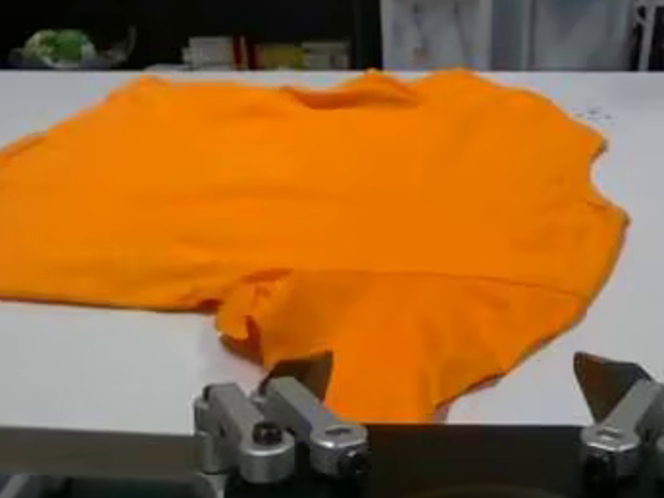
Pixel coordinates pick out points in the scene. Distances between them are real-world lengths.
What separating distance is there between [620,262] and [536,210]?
0.079m

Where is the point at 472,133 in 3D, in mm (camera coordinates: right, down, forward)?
(133, -109, 577)

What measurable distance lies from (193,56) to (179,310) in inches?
73.81

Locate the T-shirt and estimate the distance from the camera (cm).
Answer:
[285,214], 46.7 cm

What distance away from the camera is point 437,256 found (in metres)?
0.395

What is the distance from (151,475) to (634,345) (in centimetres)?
24.5

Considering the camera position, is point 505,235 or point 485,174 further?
point 485,174

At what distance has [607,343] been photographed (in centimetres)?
31.6

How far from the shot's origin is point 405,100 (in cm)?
65.7

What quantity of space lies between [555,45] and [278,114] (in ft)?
5.207

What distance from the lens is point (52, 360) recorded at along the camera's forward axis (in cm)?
35.4

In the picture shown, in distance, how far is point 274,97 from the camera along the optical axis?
2.282 feet

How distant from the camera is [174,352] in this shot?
0.348 meters

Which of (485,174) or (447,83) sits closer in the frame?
(485,174)

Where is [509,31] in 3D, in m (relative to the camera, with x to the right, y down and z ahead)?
(0.570, -0.701, 1.938)

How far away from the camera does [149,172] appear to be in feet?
1.825

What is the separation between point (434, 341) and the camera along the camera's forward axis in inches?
12.76
